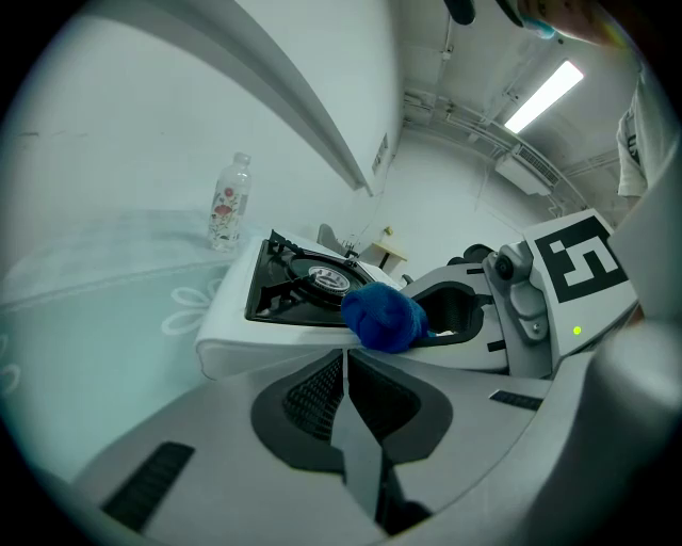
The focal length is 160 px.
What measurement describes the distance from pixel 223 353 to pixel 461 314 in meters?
0.19

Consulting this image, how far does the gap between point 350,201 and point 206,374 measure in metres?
2.29

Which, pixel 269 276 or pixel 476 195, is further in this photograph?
pixel 476 195

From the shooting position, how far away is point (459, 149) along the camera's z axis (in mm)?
2101

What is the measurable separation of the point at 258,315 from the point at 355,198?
2408mm

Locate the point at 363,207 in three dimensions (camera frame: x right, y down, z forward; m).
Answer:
(0.388, -1.129, 2.675)

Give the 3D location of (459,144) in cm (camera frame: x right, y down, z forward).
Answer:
(215.4, -233.2, 207.3)

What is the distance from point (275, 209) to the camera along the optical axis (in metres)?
0.99

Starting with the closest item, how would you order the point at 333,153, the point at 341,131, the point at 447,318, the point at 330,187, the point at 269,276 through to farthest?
the point at 447,318 → the point at 269,276 → the point at 341,131 → the point at 333,153 → the point at 330,187

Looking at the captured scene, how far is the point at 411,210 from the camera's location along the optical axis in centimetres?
261.0

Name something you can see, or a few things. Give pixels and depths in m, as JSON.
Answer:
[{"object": "cloth", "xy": [383, 315], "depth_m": 0.103}]

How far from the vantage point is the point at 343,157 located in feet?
4.50

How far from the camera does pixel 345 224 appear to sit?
2392 millimetres

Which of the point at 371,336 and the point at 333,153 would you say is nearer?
the point at 371,336

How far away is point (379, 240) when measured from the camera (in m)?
2.88

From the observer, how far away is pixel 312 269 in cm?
24.7

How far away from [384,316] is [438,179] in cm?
326.6

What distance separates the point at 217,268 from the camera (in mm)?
276
